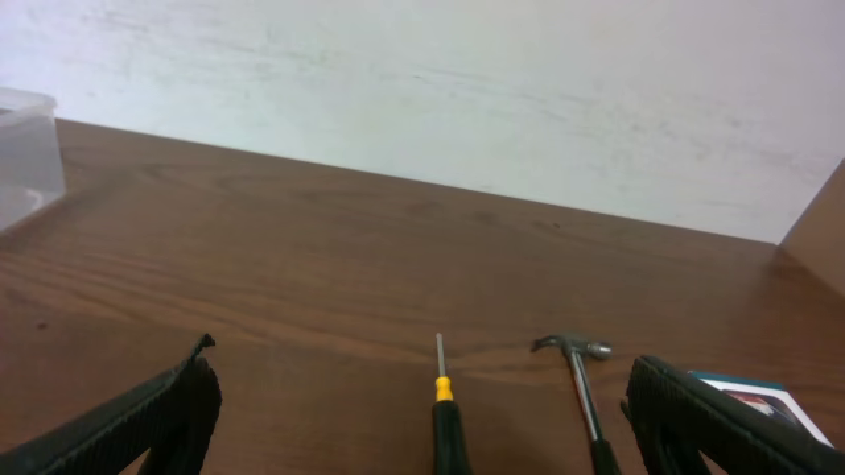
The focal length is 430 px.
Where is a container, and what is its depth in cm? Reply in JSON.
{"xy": [31, 158], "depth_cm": 37.8}
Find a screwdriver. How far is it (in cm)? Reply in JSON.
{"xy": [450, 450], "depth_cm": 24.7}
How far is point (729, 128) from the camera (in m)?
0.56
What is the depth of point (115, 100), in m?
0.58
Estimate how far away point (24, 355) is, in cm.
27.4
